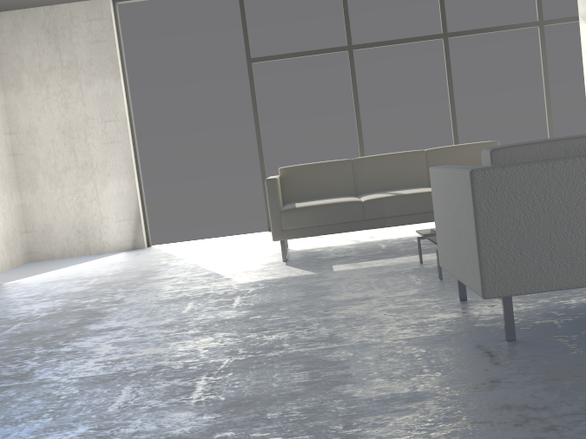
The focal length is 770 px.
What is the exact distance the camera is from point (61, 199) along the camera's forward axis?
25.4ft

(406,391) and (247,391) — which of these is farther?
(247,391)

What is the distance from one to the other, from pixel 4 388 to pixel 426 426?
5.44 feet

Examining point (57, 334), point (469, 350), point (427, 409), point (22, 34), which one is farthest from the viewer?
point (22, 34)

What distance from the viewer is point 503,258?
2.56 metres

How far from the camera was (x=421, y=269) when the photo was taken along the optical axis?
4.33 m

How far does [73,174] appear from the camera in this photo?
7734mm

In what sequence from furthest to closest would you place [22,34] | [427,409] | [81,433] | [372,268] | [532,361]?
[22,34], [372,268], [532,361], [81,433], [427,409]

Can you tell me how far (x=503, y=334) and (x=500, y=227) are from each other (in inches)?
16.1

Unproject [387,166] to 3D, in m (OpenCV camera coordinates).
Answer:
(0.73, -0.41, 5.92)

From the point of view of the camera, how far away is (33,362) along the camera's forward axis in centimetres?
318

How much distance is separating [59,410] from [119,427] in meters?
0.34

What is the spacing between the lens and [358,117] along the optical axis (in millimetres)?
7834

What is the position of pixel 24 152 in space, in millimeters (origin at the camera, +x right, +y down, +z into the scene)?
(-2691, -674, 7720)

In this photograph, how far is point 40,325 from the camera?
4034 mm

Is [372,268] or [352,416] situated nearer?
[352,416]

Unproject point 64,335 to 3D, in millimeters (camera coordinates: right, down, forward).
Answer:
(-1099, 558, 3686)

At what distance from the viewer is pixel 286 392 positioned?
7.65 ft

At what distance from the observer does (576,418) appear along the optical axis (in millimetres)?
1841

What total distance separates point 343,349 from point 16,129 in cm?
591

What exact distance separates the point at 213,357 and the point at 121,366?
35 cm

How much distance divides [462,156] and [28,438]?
4394 mm

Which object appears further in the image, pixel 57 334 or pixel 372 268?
pixel 372 268
